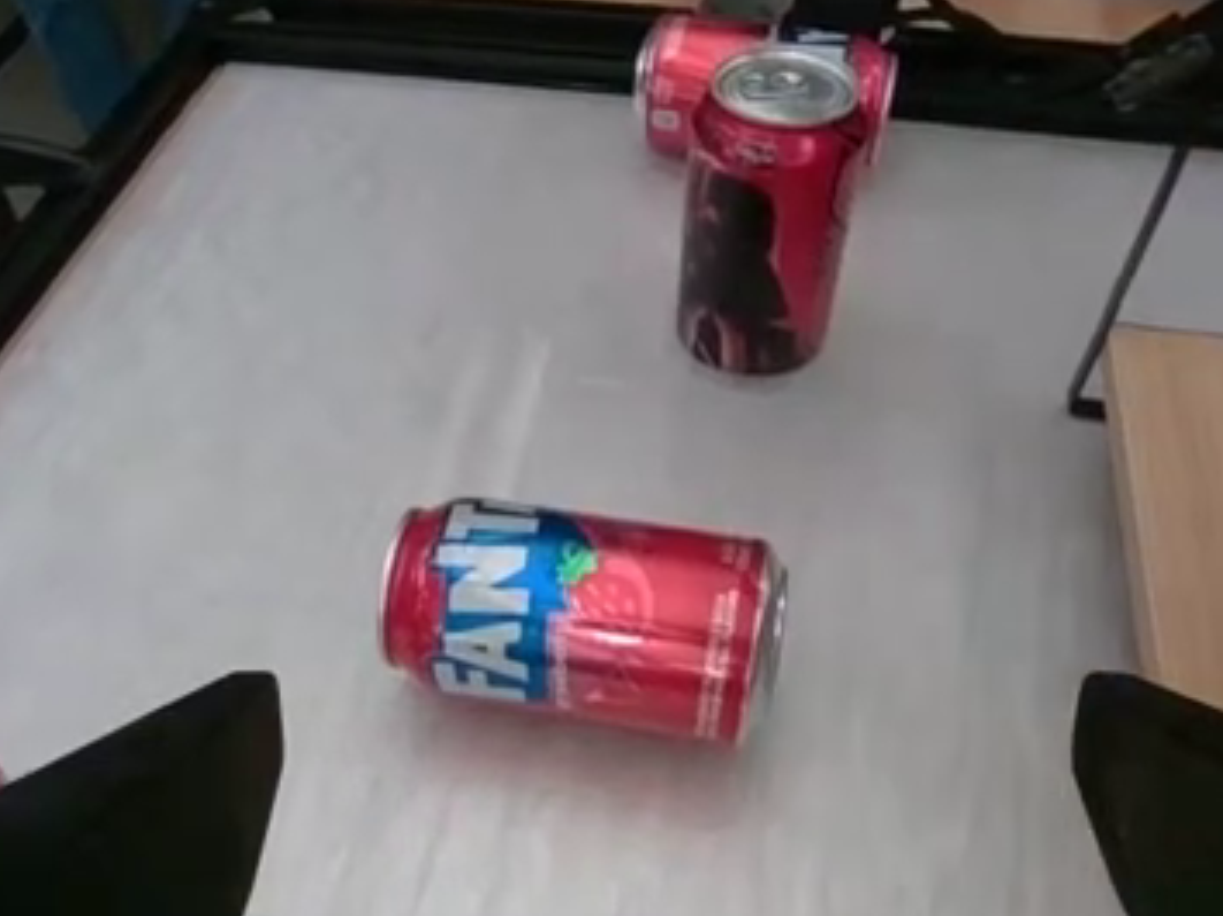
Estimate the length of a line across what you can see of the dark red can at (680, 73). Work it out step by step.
Actual size ≈ 6.2 cm
Edges: (643, 130), (716, 21)
Size in pixels = √((716 − 643)² + (130 − 21)²) = 131 px
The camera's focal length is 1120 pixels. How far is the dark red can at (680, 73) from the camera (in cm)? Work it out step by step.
Distance from the camera = focal length × actual size ÷ size in pixels = 1120 × 6.2 ÷ 131 = 53.0 cm
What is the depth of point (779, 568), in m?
0.346
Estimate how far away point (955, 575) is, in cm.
41.5
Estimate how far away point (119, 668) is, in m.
0.394
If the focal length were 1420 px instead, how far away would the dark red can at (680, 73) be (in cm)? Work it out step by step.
Distance from the camera = focal length × actual size ÷ size in pixels = 1420 × 6.2 ÷ 131 = 67.2 cm
